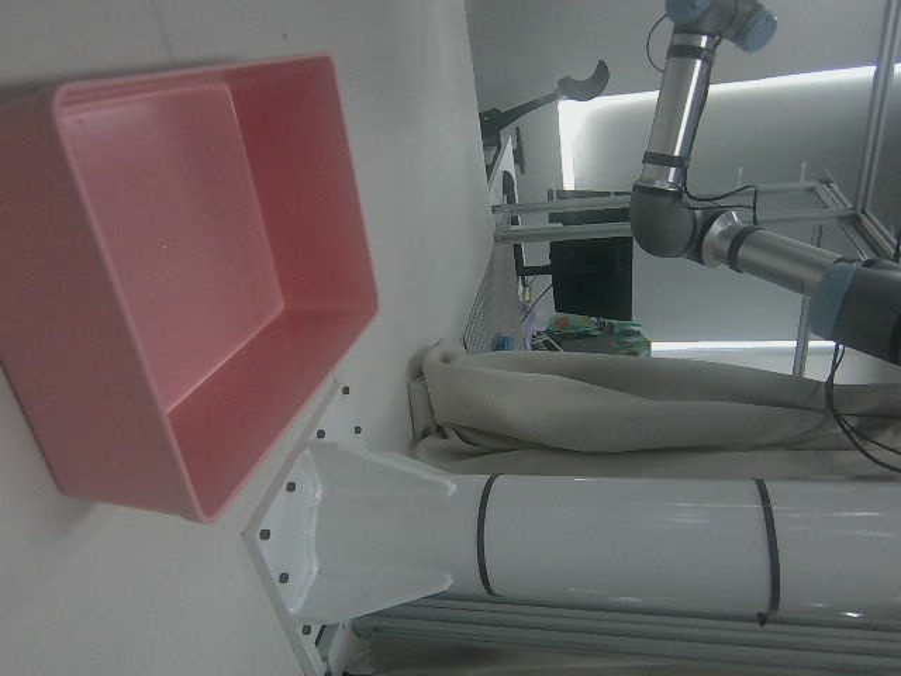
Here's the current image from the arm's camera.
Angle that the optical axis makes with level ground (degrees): 15
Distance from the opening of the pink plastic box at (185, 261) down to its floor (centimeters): 9.9
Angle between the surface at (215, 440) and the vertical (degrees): 1
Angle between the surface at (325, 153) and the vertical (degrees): 2
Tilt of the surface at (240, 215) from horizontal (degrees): 0
